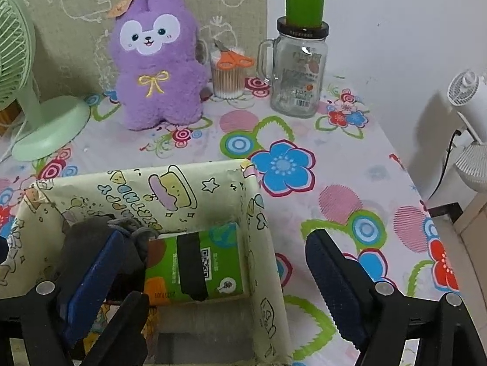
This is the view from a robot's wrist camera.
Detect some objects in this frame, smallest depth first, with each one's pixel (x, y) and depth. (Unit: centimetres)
1. green package: [202, 265], 17.0 cm
2. glass mason jar: [292, 63], 33.6 cm
3. cotton swab container: [229, 67], 35.8 cm
4. orange scissors: [229, 59], 37.2 cm

